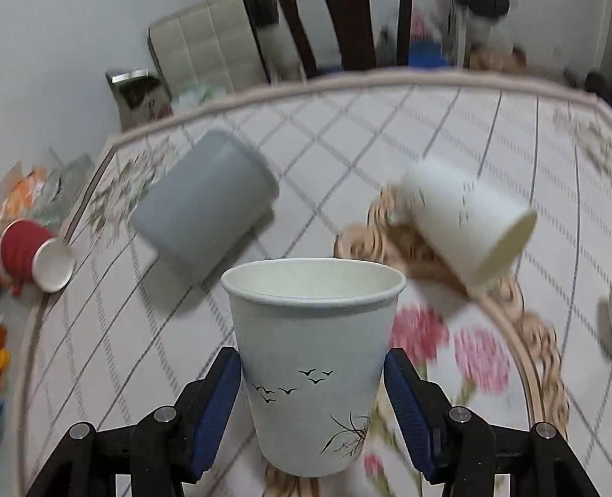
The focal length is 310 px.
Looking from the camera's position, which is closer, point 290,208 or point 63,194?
point 290,208

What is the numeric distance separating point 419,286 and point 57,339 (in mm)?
355

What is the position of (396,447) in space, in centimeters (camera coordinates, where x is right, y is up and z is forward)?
(5.4, -11.8, 14.9)

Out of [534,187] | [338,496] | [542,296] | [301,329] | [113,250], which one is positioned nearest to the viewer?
[301,329]

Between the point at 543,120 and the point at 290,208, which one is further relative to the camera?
the point at 543,120

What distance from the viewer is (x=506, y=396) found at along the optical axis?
0.15 meters

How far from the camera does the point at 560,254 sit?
0.20m

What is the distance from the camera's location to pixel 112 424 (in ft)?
0.60

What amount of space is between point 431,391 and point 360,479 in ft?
0.37

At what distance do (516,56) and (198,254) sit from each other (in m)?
2.28

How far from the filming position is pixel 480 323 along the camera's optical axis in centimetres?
18.2

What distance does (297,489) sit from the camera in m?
0.14

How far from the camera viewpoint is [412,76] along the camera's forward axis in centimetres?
37.6

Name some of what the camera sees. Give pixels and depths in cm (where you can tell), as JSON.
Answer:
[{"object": "red ribbed cup", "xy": [33, 255]}, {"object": "grey cup", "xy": [204, 208], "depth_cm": 20.8}, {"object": "dark wooden chair", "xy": [343, 16], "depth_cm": 76.5}]

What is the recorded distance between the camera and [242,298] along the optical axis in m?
0.09

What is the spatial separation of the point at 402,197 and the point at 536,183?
0.16 meters

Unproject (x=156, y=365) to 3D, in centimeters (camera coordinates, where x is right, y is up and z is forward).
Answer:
(-11.8, -8.9, 20.8)

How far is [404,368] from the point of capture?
9.3cm
